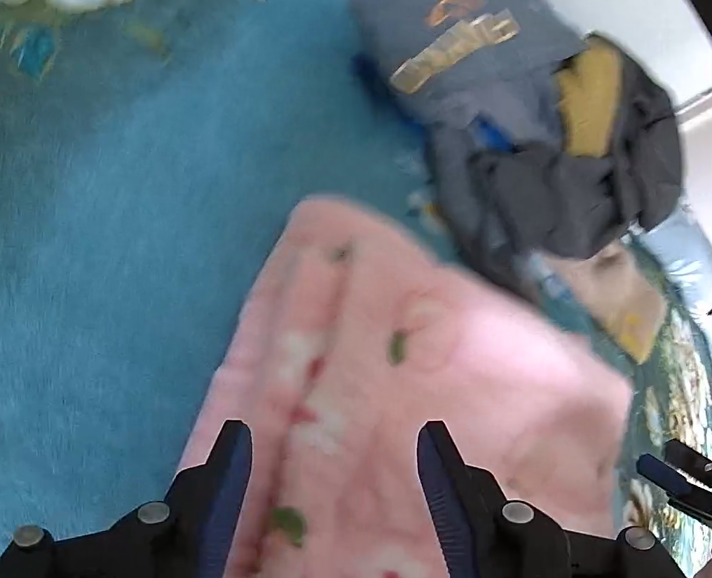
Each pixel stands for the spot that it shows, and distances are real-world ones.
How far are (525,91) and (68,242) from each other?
1.282 feet

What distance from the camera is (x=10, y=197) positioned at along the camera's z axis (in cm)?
16.3

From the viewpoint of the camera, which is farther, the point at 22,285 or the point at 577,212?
the point at 577,212

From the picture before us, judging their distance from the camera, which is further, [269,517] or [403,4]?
[403,4]

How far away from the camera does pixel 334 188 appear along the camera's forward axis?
0.955ft

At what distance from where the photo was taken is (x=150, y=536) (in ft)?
0.200

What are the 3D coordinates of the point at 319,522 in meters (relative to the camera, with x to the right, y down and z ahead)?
(-0.012, 0.081, 0.134)

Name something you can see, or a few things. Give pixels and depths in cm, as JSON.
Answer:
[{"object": "teal floral bedspread", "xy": [52, 230], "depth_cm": 17.3}]

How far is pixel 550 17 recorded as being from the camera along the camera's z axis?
359mm

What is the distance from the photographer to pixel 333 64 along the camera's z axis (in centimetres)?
34.6

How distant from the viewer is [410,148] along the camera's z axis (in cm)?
35.9

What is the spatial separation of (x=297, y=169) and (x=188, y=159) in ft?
0.243

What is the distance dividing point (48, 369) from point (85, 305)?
0.116 ft

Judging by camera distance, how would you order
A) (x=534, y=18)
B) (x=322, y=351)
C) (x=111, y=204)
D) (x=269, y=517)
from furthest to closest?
1. (x=534, y=18)
2. (x=111, y=204)
3. (x=322, y=351)
4. (x=269, y=517)

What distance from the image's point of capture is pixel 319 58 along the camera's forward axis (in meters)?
0.340

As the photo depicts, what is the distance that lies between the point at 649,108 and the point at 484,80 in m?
0.325

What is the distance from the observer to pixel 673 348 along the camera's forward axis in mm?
649

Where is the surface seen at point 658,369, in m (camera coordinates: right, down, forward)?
(0.491, 0.118, 0.562)
